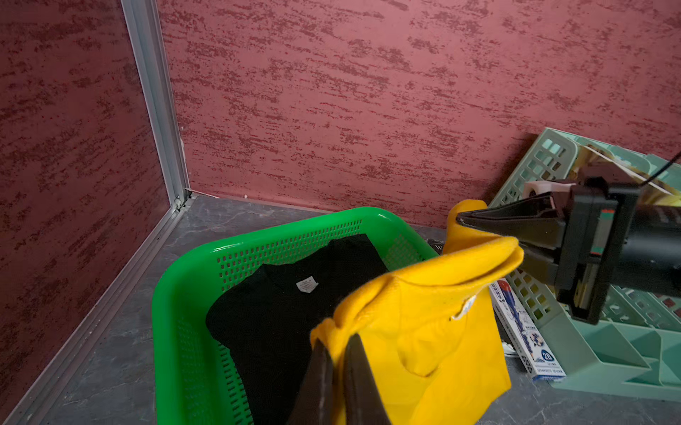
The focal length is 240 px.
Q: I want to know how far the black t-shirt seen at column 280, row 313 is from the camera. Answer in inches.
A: ~13.3 inches.
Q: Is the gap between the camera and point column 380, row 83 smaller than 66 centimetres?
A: Yes.
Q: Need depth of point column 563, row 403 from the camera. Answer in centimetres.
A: ~35.5 centimetres.
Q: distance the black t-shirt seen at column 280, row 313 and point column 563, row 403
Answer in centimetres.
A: ~43.9 centimetres.
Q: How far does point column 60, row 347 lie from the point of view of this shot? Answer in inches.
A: ~12.3 inches.
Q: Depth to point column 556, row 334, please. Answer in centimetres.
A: ~37.5 centimetres.
